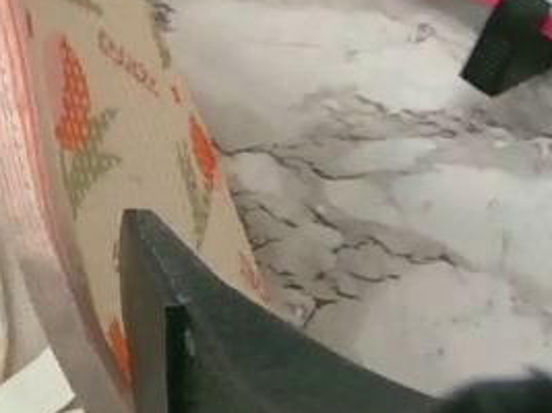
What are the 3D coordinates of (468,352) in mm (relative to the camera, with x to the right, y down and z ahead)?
(51, 40, 275)

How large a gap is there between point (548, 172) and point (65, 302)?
188 millimetres

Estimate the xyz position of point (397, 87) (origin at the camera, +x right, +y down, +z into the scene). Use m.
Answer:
(0.039, -0.040, 0.316)

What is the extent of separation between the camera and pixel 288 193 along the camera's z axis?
1.038 ft

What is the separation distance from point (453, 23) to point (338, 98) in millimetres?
44

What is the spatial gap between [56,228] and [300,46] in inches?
8.47

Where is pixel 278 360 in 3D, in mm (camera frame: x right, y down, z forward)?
(0, 14, 87)

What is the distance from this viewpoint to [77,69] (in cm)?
16.8

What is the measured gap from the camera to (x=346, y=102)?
321mm

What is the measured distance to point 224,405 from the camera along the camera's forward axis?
73mm

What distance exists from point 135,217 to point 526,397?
0.340 ft

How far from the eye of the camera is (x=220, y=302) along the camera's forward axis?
102 mm

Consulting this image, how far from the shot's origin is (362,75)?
0.323 meters

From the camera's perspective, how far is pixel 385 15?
32.9 centimetres

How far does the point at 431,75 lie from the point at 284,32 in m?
0.059

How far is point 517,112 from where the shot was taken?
297 millimetres

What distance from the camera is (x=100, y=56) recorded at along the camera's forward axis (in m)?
0.183

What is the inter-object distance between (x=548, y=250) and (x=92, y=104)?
156mm
